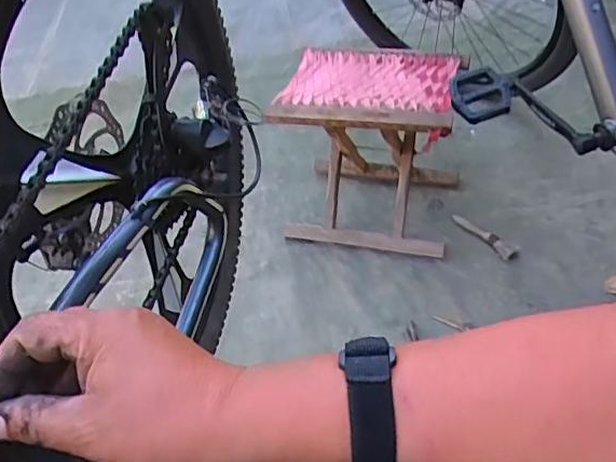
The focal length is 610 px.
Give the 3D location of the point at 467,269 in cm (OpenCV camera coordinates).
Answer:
(29.1, 7.0, 111.1)

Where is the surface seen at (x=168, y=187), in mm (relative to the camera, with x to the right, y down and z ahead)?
(-112, -35, 491)

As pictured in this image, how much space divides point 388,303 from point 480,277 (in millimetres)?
172

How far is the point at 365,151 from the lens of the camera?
1215 millimetres

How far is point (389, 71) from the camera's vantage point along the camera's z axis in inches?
43.43

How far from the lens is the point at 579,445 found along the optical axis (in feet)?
0.849

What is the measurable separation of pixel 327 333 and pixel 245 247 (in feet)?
0.869

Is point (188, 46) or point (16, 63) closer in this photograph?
point (188, 46)

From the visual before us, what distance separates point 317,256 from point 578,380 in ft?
2.996

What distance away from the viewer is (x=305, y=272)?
3.745 ft

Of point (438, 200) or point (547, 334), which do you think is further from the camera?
point (438, 200)

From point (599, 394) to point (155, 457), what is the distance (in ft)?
0.656

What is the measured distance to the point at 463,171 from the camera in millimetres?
1373

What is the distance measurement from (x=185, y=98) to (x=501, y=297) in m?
0.629

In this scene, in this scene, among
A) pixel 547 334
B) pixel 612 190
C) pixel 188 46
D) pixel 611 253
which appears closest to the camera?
pixel 547 334

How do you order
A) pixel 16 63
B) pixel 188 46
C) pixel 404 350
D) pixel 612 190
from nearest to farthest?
pixel 404 350 → pixel 188 46 → pixel 612 190 → pixel 16 63

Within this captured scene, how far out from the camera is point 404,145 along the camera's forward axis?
1124 mm

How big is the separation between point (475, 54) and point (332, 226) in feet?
2.402

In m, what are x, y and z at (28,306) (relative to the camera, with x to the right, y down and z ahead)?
(-0.542, 0.145, 1.186)

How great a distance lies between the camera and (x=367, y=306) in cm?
108.3

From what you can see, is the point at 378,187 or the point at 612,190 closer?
the point at 612,190

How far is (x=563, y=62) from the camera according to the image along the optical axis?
4.133 feet

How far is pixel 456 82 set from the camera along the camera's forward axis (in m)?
0.993
